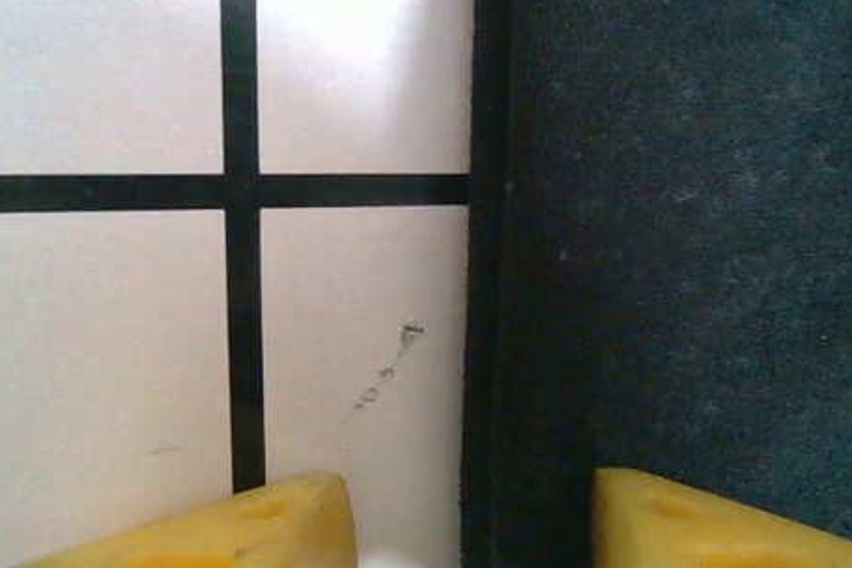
In this wrist-cam shot, is the black shirt at (x=776, y=156) right of the fingers?
yes
Along the approach vector, what's the offset from the TCP to the black shirt at (x=776, y=156)? Round it. Tell me briefly.
3 centimeters or so.
In the wrist camera, up or down from the end effector centerline, how far is the black shirt at (x=776, y=156)? Round it. Answer in a sentence.
It's 4 centimeters up.
